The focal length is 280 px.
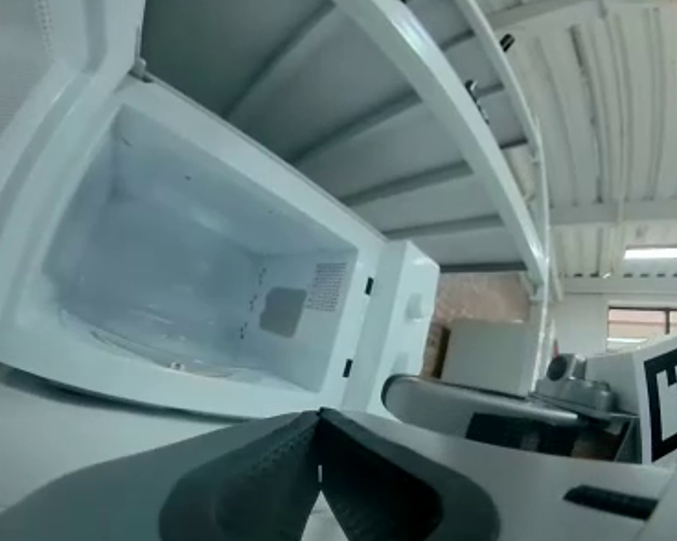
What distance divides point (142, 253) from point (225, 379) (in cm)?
26.8

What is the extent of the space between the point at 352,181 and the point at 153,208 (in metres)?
0.345

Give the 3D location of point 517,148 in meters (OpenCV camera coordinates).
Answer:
(0.546, -0.367, 0.733)

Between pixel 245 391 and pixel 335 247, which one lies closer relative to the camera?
pixel 245 391

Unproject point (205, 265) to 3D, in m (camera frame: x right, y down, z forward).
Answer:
(-0.222, -0.008, 0.433)

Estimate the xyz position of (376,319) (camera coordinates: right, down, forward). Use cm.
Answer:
(4.6, 5.9, 33.2)

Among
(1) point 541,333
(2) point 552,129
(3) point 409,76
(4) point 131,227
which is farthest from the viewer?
(2) point 552,129

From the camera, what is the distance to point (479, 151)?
324mm

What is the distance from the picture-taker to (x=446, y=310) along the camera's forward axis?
1734 millimetres

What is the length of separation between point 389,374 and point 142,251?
0.393 metres

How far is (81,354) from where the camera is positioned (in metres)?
0.148

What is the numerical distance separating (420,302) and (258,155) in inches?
9.93

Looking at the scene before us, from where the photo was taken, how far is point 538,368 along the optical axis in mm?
611

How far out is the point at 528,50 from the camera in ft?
3.802

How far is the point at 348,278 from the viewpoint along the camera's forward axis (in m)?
0.330

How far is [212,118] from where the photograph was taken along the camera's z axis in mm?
205

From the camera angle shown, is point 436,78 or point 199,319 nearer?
point 436,78

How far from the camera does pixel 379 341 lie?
1.048ft

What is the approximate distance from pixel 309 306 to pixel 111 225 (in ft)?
1.035

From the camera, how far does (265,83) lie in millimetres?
312

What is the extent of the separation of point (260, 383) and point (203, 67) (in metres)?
0.404

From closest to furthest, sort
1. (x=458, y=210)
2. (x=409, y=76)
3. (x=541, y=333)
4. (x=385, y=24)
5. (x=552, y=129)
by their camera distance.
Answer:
(x=385, y=24)
(x=409, y=76)
(x=458, y=210)
(x=541, y=333)
(x=552, y=129)

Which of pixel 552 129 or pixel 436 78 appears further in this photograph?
pixel 552 129
